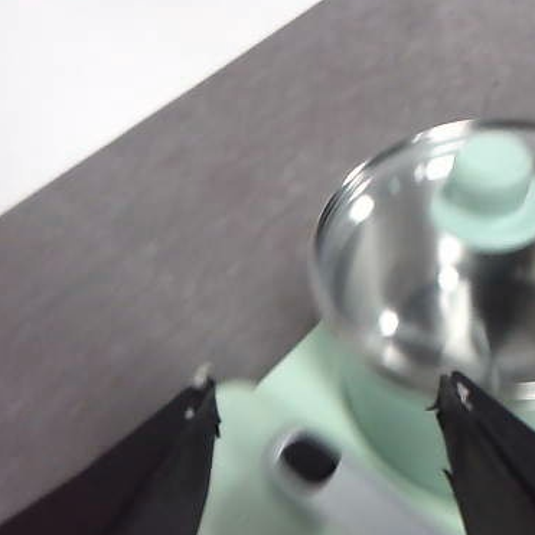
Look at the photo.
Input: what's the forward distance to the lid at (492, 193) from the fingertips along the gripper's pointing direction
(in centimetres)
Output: Something like 13.8 centimetres.
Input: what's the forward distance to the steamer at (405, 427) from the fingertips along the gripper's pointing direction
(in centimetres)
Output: Something like 11.7 centimetres.
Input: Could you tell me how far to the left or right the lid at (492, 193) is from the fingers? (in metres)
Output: It comes to 0.062 metres right.
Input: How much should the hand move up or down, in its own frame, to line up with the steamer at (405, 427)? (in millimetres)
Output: Move the gripper 94 millimetres down.
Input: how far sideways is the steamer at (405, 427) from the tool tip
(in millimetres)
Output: Looks like 30 millimetres right.
